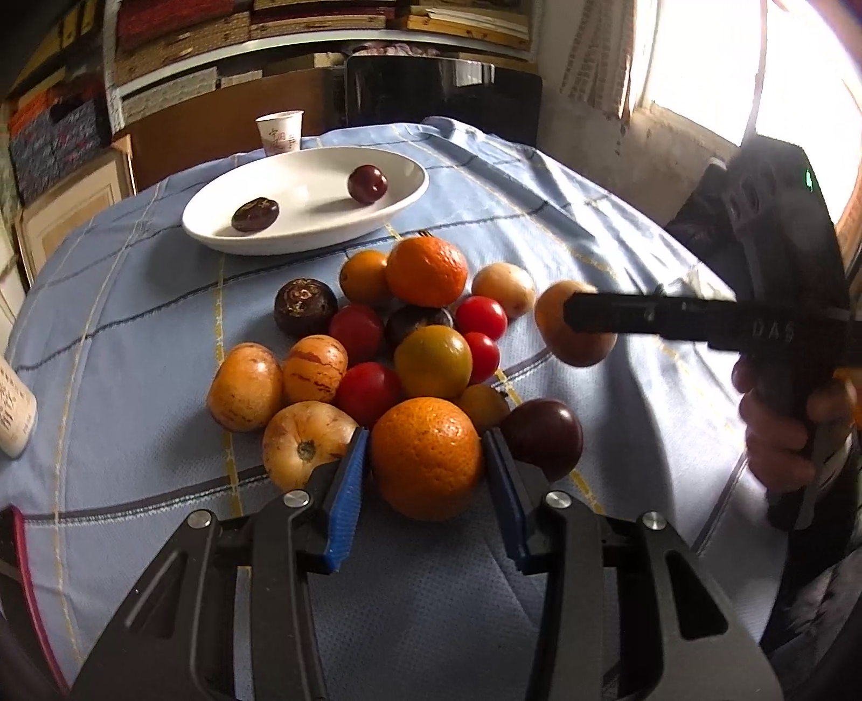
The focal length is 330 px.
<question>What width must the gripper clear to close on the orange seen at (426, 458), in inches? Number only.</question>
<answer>1.5</answer>
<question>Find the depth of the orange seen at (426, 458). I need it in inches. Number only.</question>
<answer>4.0</answer>
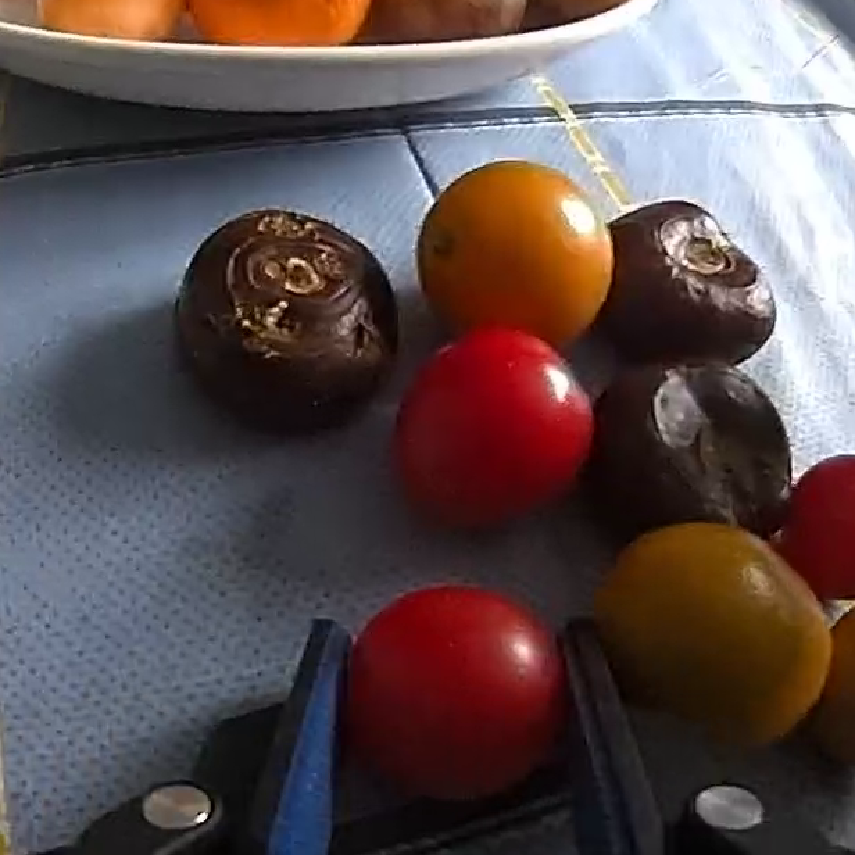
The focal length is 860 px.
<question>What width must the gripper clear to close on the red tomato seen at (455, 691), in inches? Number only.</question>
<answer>1.1</answer>
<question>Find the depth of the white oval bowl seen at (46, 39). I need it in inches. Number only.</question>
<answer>6.3</answer>
